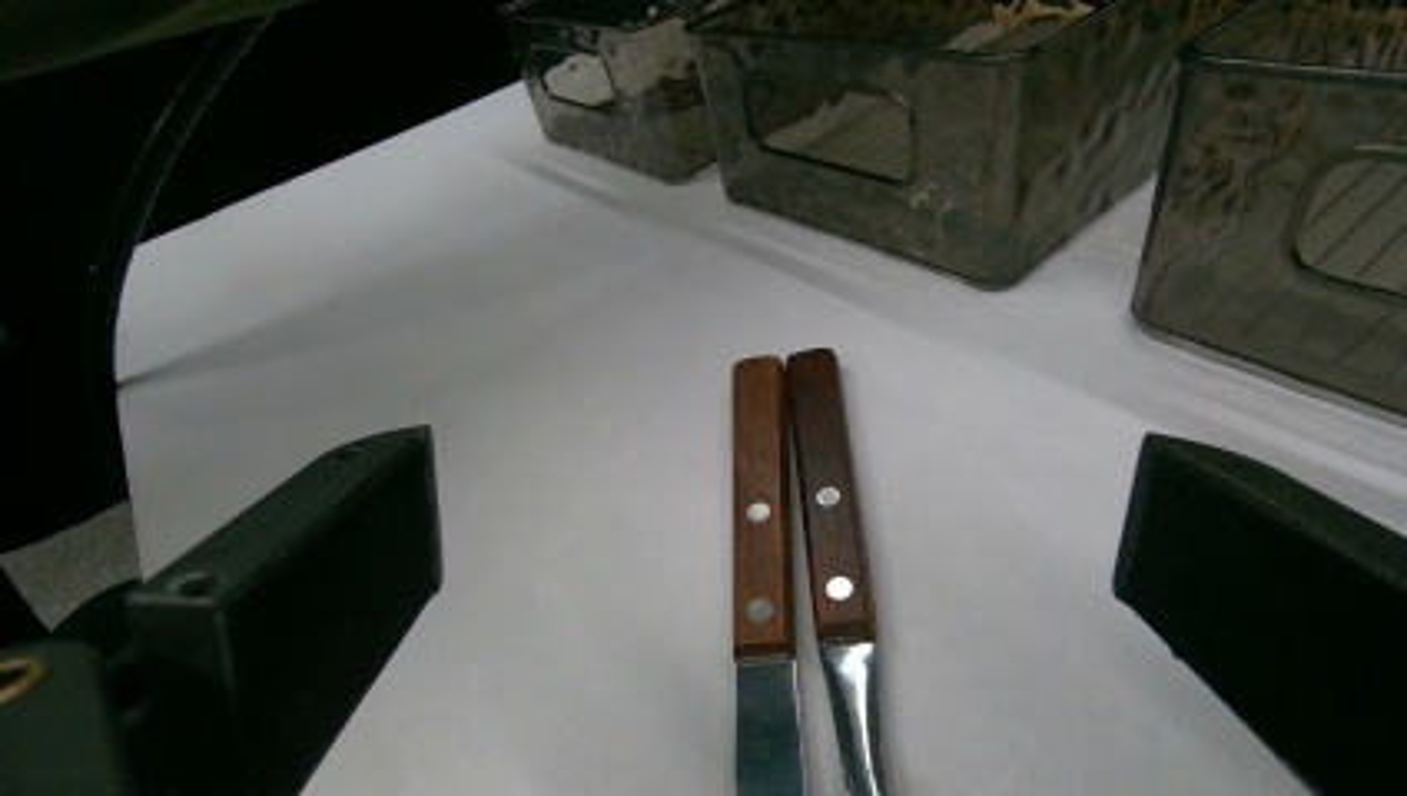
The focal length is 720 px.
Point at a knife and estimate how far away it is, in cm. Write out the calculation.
Location: (764, 608)
Endpoints: (736, 578), (792, 576)
Size in the image = √((792 - 736)² + (578 - 576)²) = 56 px
Actual size ≈ 1.3 cm
Distance = focal length × actual size / size in the image = 720 × 1.3 / 56 = 16.7 cm
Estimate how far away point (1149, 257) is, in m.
0.196
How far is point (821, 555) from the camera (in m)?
0.167
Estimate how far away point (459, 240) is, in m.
0.372
